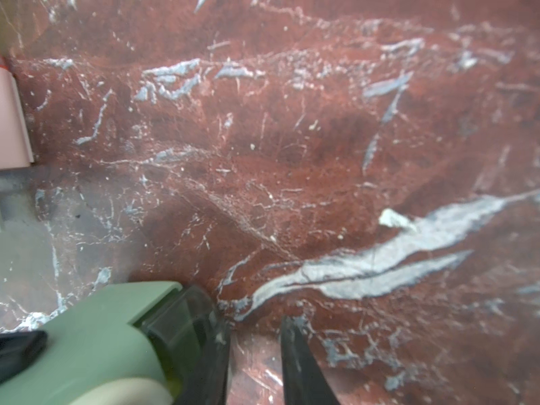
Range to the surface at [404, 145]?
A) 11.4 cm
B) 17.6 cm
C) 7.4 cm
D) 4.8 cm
C

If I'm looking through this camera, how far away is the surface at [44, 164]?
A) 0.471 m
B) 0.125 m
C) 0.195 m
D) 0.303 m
B

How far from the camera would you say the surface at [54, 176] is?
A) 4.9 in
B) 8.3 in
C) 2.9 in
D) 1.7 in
A

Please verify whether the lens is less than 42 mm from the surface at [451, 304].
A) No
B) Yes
A

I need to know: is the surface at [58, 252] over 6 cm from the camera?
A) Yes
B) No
A

